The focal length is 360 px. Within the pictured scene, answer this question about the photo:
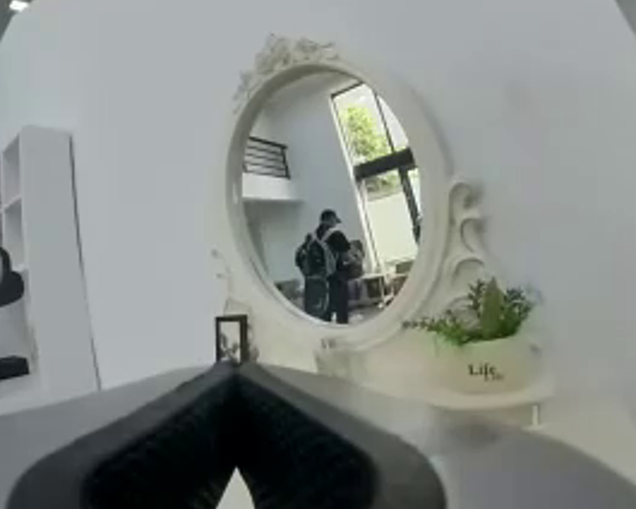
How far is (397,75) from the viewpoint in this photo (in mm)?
674

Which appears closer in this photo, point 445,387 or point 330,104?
point 445,387

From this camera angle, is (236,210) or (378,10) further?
(236,210)

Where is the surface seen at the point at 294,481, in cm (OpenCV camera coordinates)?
(-0.4, 5.9, 9.0)

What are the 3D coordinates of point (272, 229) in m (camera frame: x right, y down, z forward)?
(-0.109, -0.060, 0.872)

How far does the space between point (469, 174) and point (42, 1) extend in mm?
2822

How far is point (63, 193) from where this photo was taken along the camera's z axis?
4.415ft

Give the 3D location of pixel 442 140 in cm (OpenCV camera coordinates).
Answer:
(23.8, -20.5, 65.5)

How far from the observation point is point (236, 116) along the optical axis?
0.824 meters

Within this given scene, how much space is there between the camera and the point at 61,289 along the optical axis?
129.2 cm

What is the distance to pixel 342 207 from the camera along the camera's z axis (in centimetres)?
78.5

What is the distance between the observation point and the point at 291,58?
72.9 cm

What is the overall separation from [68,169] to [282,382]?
5.732 ft

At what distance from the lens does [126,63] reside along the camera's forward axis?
110.7cm

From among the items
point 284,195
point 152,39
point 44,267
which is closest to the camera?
point 284,195

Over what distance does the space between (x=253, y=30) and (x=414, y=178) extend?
0.569 m

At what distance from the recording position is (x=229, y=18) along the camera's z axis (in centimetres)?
84.9

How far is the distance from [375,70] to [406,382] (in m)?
0.595

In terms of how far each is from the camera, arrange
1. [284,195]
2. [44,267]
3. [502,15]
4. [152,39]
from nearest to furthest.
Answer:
1. [502,15]
2. [284,195]
3. [152,39]
4. [44,267]

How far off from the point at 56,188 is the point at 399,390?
5.055 feet

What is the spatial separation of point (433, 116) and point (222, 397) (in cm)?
67.8

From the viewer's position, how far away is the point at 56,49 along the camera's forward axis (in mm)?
1466

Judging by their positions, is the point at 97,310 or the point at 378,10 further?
the point at 97,310
